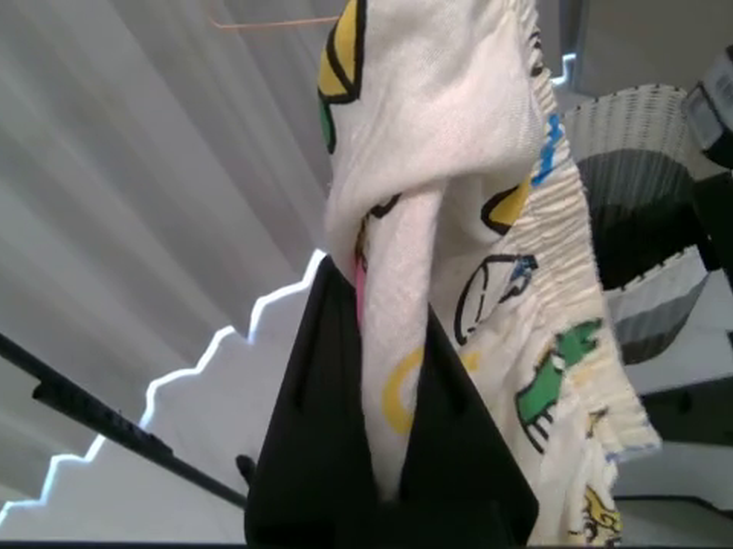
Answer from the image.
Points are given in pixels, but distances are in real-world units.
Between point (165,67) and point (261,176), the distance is 0.384 m.
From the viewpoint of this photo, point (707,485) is 0.998 m away.
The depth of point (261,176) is 1.347 m.
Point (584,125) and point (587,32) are 0.816 m apart.
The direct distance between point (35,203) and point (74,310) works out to 0.307 m.
